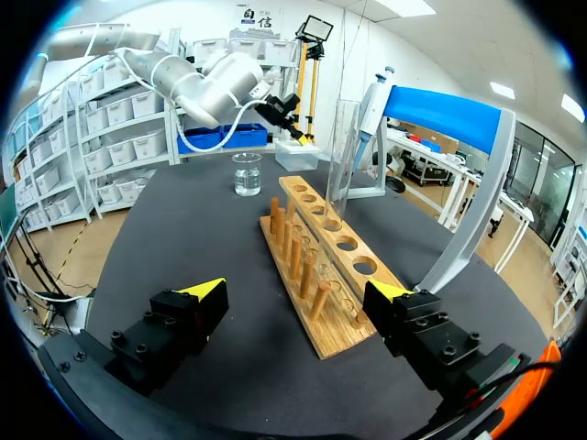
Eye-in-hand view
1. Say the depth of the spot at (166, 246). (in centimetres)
26 centimetres
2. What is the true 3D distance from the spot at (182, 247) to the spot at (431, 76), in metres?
4.66 metres
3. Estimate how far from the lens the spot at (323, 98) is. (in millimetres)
2191 millimetres
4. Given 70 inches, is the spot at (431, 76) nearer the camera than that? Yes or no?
No
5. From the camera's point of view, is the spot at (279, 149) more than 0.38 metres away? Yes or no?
Yes
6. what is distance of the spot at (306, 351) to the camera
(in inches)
6 inches
